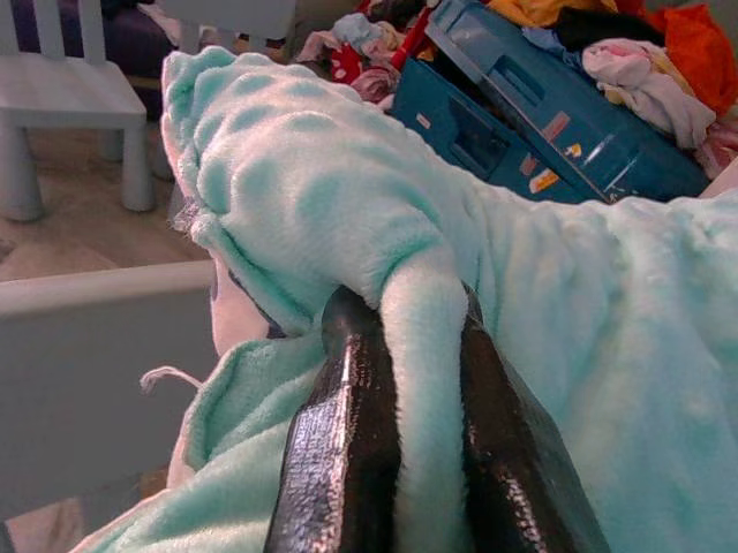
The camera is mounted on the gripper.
From where the picture was taken, point x=209, y=425 is about 0.11 m away.
The range from the camera to point x=232, y=373 is 0.11 m.
From where the picture was taken, point x=679, y=447 is about 0.10 m away.
Along the camera's viewing axis, point x=475, y=285 is 0.12 m out.
From where the picture was taken, point x=334, y=277 is about 0.09 m away.
Between point x=31, y=257 and point x=572, y=216, the greater distance from the camera belongs to point x=31, y=257.
